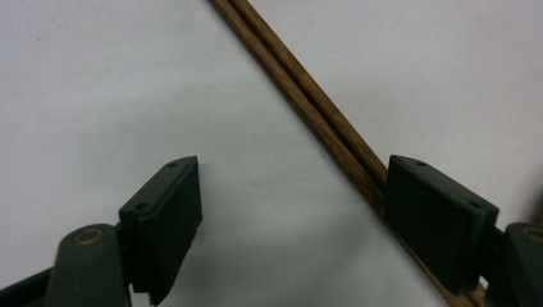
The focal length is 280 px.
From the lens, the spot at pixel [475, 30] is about 0.124 m away.
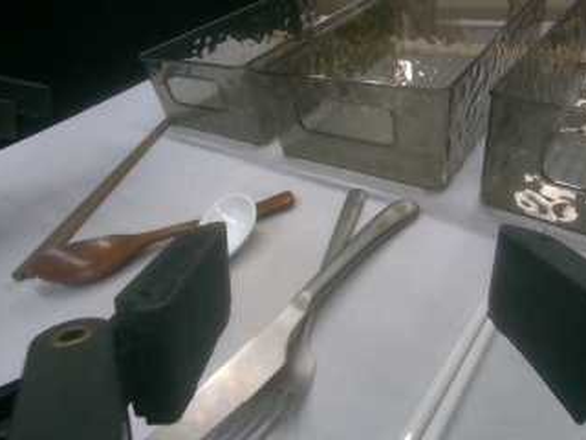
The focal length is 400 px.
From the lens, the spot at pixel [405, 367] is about 0.185 m away.
